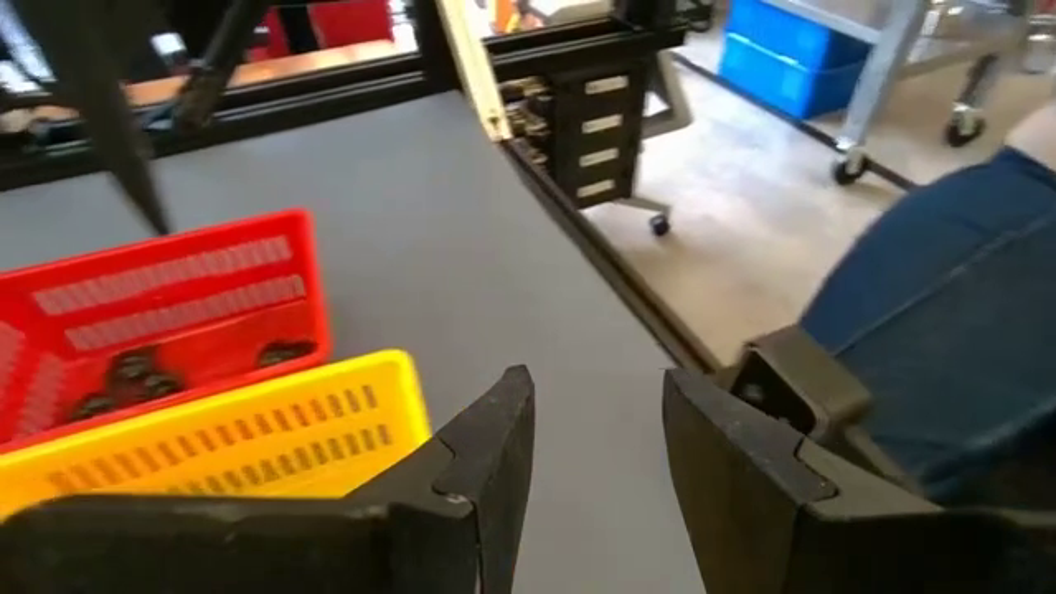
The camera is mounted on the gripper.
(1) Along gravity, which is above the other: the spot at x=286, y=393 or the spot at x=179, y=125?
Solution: The spot at x=286, y=393.
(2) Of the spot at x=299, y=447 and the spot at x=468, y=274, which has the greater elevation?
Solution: The spot at x=299, y=447.
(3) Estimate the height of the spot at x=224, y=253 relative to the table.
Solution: 4.2 centimetres.
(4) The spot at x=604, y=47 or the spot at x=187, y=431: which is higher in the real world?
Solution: The spot at x=187, y=431.
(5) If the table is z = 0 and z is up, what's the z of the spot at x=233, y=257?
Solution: 3.9 centimetres.
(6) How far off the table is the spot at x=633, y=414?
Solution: 0.0 centimetres.
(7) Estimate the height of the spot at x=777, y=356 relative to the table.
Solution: 5.8 centimetres.
